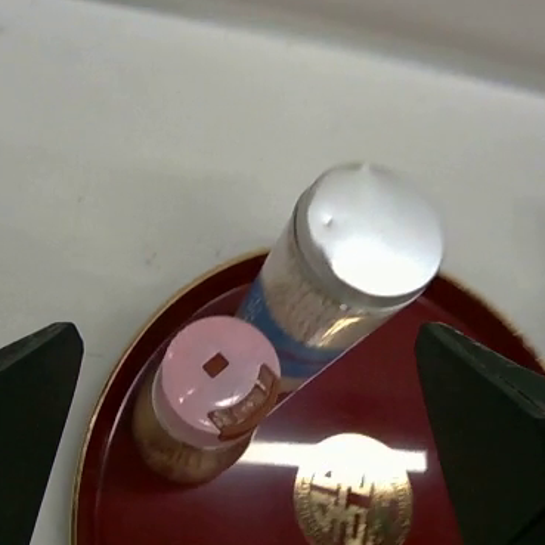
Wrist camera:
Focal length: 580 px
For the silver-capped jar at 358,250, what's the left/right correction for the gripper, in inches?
Close to 1.5 in to the right.

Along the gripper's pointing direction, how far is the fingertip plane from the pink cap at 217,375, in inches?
Approximately 1.1 in.

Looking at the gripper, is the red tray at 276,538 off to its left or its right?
The red tray at 276,538? right.

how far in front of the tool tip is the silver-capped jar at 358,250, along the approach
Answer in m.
About 0.058 m along the axis.

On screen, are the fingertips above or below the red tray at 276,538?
In the frame, the fingertips are above the red tray at 276,538.

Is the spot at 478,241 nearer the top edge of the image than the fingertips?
Yes.

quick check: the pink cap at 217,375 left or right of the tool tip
Left for the pink cap at 217,375.

